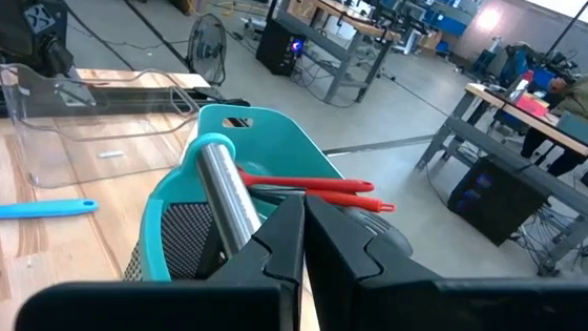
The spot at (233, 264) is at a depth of 6.5 cm.
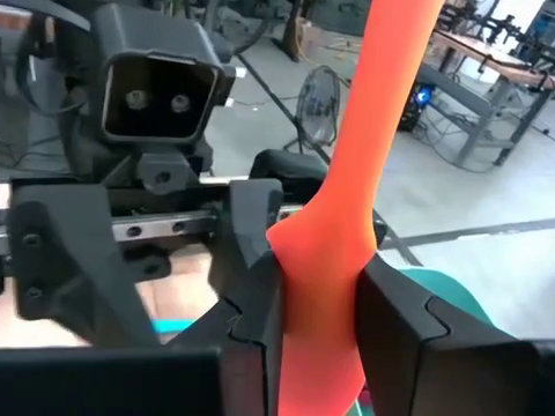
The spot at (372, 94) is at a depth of 7.8 cm.
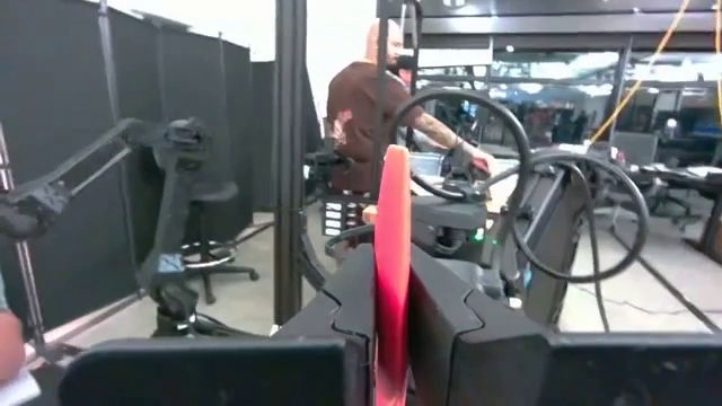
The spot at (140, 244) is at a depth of 236.7 cm.
